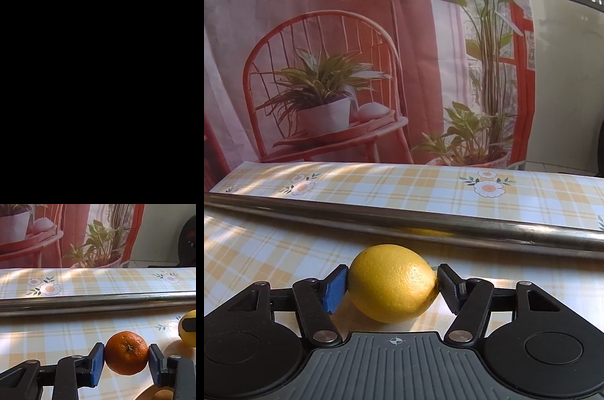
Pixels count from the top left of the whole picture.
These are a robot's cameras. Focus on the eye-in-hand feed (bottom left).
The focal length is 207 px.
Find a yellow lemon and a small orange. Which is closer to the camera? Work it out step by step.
Yellow lemon: at (195, 341), depth ≈ 27.0 cm
Small orange: at (127, 350), depth ≈ 13.3 cm
Comparison: 13.3 < 27.0
Answer: small orange
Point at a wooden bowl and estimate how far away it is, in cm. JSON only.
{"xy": [143, 398], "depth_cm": 19.4}
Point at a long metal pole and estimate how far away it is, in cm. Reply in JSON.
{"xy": [85, 303], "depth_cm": 29.9}
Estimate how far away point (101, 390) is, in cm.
21.8
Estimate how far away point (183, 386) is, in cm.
7.4
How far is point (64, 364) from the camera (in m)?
0.092
